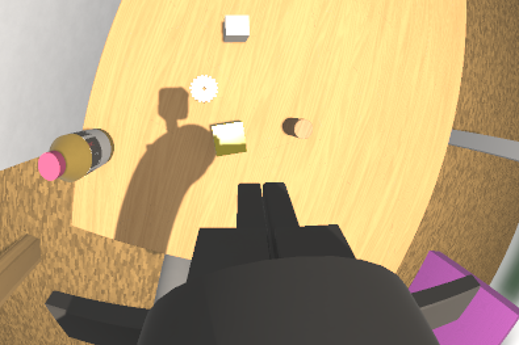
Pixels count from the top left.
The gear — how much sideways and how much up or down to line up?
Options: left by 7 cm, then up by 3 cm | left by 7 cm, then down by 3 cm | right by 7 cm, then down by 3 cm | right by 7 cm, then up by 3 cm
left by 7 cm, then up by 3 cm
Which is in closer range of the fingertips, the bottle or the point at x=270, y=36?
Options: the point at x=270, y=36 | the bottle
the bottle
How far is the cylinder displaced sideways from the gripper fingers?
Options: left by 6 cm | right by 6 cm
right by 6 cm
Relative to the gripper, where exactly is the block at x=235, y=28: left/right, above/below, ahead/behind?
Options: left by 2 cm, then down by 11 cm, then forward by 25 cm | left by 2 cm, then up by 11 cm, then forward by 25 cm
left by 2 cm, then up by 11 cm, then forward by 25 cm
